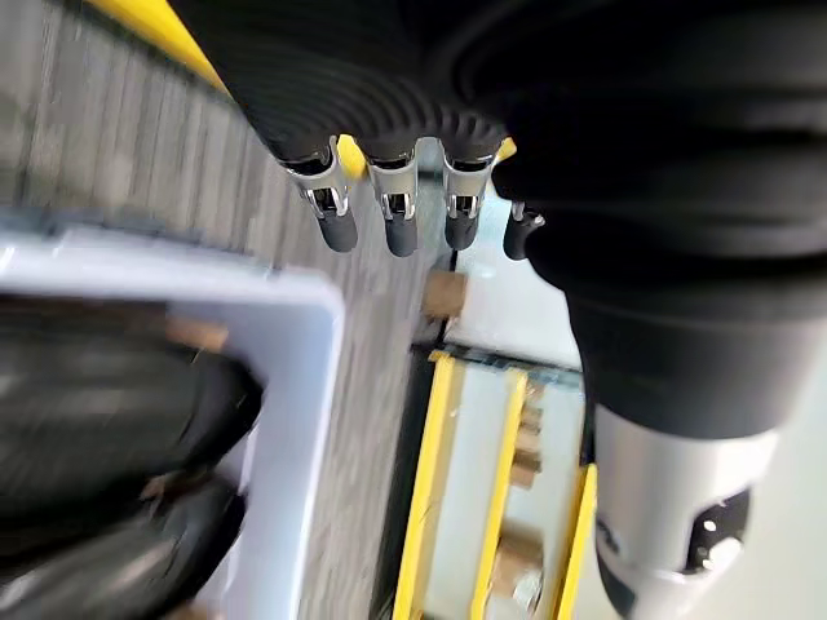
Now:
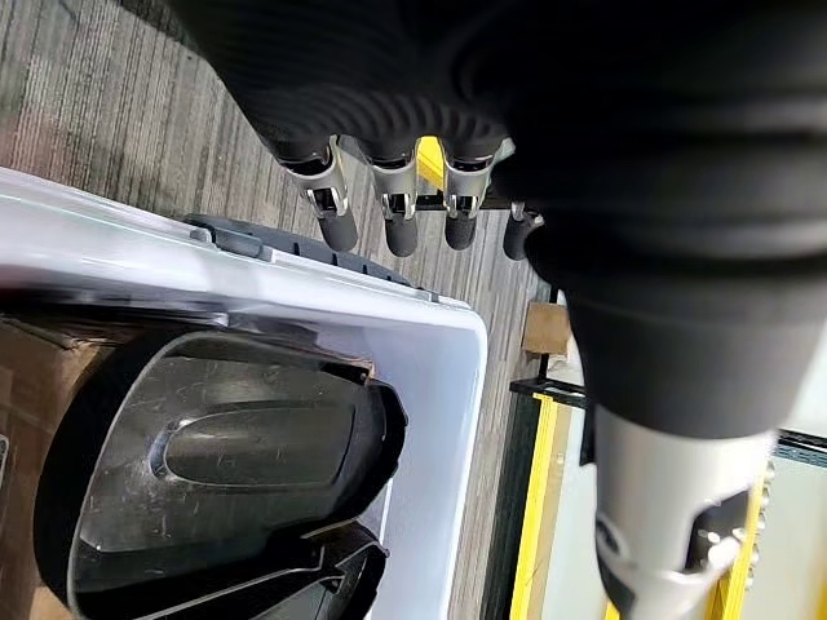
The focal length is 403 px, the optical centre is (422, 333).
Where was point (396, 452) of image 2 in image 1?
[250, 414]
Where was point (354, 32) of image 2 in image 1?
on the gripper
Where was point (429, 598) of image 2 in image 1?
[287, 538]
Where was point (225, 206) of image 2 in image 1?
[70, 153]
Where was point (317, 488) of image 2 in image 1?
[158, 449]
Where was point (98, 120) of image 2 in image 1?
out of view
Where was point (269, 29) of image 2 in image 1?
on the gripper
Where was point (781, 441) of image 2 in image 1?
hidden
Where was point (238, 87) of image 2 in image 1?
on the gripper
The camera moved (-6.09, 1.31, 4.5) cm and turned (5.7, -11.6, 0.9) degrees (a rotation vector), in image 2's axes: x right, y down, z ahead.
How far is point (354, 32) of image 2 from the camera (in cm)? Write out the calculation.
Match in image 1: it moves with the camera, so can't triangulate
Estimated depth ≈ 6.2 cm
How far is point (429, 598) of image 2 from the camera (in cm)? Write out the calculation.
Match in image 1: (287, 538)
Lens distortion: small
Without the rotation = (287, 538) rotated by (-5.7, 11.6, -0.9) degrees = (372, 582)
Shift in x = 372 - 429 = -57 px
Pixels from centre = 372 - 422 = -50 px
Depth = (focal length · move right - pixels from centre · move ahead) / shift = (403 · (-6.09) - (-50) · 4.5) / (-57) = (-2454.27 - (-225)) / (-57) = -2229.27 / (-57) = 39.1 cm
